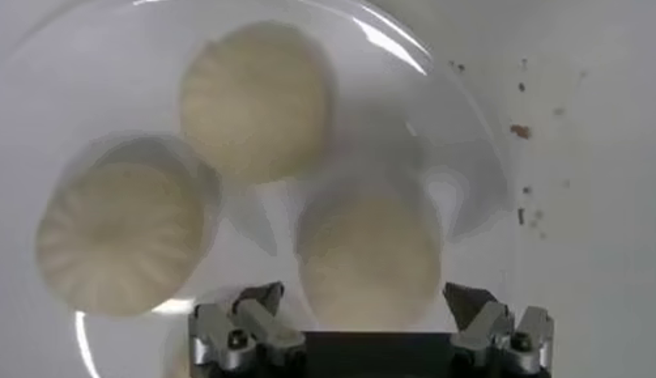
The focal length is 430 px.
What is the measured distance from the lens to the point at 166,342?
241 mm

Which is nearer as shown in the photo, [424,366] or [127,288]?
[424,366]

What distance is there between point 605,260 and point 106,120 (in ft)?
1.037

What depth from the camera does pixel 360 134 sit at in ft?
0.810

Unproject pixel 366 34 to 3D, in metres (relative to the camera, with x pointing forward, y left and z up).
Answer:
(0.229, -0.021, 0.083)

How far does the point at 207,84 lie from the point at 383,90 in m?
0.097

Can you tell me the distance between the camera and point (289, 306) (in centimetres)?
25.9

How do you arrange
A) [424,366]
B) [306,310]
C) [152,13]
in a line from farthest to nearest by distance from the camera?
[306,310] → [152,13] → [424,366]

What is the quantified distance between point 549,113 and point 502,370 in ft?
0.622

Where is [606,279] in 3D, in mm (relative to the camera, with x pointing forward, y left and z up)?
(273, -184, -59)

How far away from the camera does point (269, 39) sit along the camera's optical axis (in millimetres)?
232

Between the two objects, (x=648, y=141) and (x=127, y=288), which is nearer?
(x=127, y=288)

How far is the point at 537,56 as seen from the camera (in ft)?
0.886

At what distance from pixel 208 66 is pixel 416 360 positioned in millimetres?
181

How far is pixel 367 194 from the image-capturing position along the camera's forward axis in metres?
0.248

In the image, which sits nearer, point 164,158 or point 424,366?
point 424,366

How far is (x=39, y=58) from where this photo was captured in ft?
0.716

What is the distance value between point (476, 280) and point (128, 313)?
19.6cm

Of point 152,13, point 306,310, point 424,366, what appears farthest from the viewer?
point 306,310

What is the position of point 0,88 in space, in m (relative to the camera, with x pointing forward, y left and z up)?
(0.218, 0.163, 0.050)

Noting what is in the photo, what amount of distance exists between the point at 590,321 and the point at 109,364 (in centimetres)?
29.4

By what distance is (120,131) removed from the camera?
0.235m

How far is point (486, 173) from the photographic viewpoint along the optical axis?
24.9cm
